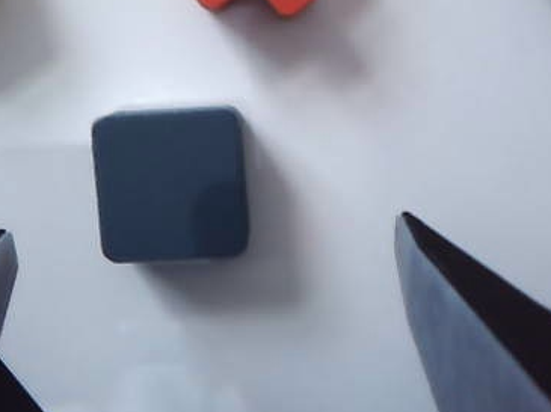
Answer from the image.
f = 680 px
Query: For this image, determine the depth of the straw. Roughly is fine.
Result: I can't answer that: there isn't a straw in the photo.
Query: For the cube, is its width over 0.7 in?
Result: Yep
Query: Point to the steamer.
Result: I can't see the steamer here.
